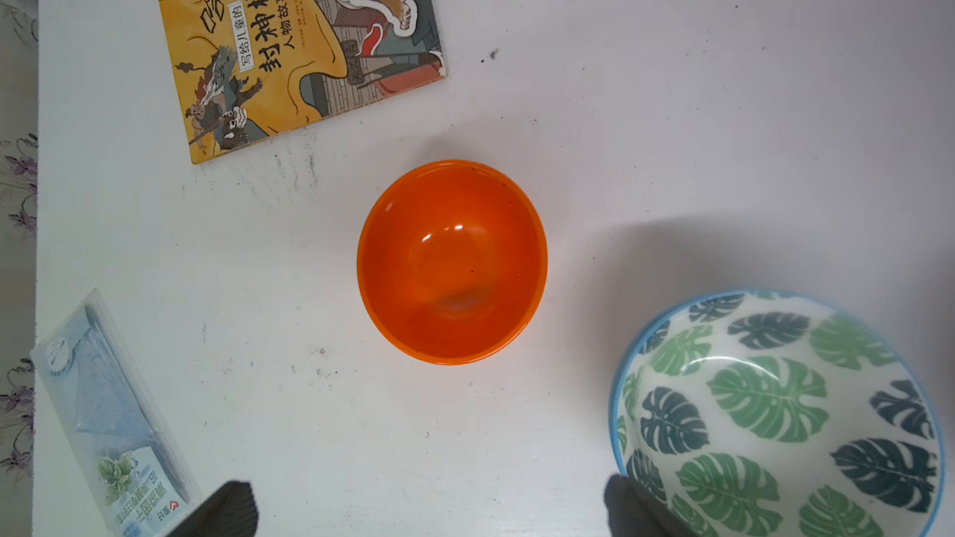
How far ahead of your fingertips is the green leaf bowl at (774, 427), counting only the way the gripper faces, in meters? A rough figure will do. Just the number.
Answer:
0.09
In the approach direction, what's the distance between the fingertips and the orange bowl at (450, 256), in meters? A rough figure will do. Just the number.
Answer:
0.19
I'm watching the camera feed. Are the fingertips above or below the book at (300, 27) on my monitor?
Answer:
below
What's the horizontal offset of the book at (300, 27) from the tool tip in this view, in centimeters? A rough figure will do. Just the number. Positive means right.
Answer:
-11
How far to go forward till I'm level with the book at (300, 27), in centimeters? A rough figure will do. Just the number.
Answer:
31
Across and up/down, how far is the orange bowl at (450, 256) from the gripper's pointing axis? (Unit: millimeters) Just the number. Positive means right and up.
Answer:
14, -22
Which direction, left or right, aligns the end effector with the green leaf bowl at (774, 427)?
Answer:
right
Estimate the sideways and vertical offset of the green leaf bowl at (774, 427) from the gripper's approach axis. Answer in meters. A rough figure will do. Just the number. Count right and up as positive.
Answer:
0.18, -0.07
